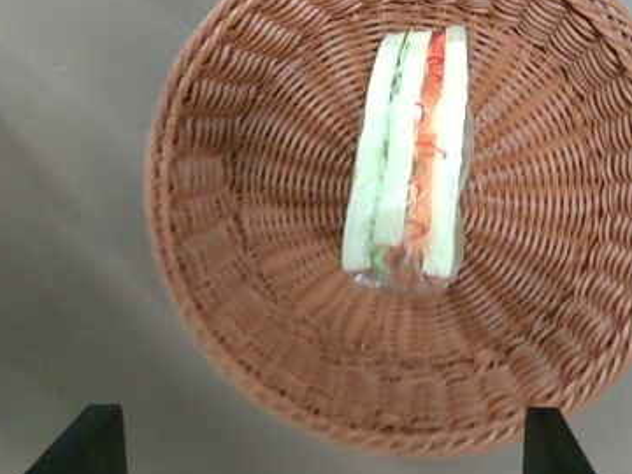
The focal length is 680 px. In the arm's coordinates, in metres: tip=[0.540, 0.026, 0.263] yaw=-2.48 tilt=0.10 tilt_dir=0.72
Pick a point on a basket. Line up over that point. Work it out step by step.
Basket: at (580, 190)
Spot straight below the gripper: (381, 268)
Error right in the image ≈ 0.104 m
Error up in the image ≈ 0.015 m
Image right, in the arm's axes = (cos(yaw), sin(yaw)) = (cos(-2.48), sin(-2.48)) = (-0.789, -0.614)
Image up, in the arm's axes = (-sin(yaw), cos(yaw)) = (0.614, -0.789)
Move = error right * image right + error up * image up = 0.104 * (-0.789, -0.614) + 0.015 * (0.614, -0.789) = (-0.073, -0.076) m
New position = tip + move = (0.540, 0.026) + (-0.073, -0.076) = (0.467, -0.050) m
Length of the move = sqrt((-0.073)^2 + (-0.076)^2) = 0.105 m
Lined up before the move (within 0.02 m)? 0.105 >= 0.02, so no
